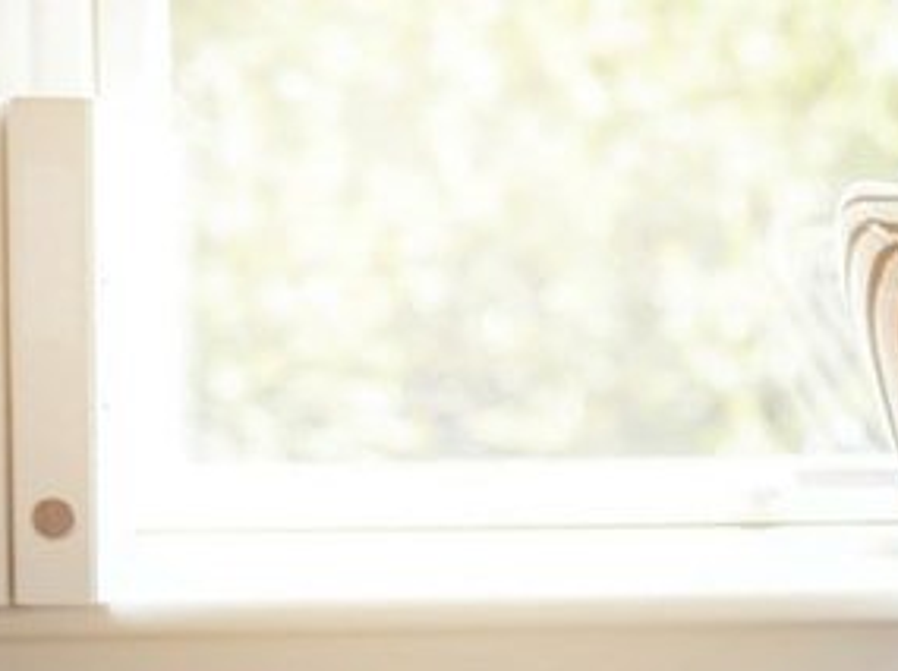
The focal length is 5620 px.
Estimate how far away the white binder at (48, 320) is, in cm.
372.9
